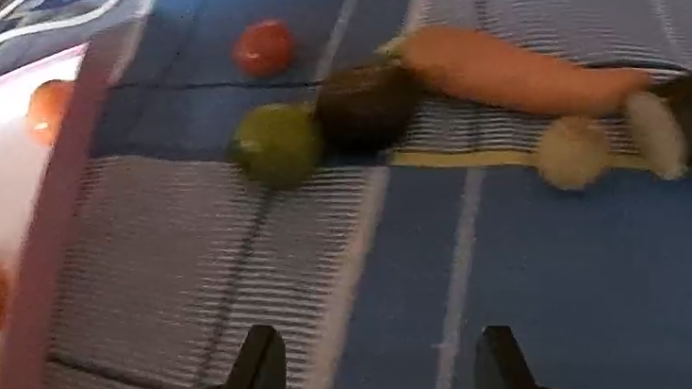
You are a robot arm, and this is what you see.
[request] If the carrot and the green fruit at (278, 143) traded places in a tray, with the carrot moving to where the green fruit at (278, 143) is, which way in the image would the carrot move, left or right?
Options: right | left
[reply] left
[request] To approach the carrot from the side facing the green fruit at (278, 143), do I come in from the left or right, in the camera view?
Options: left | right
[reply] left
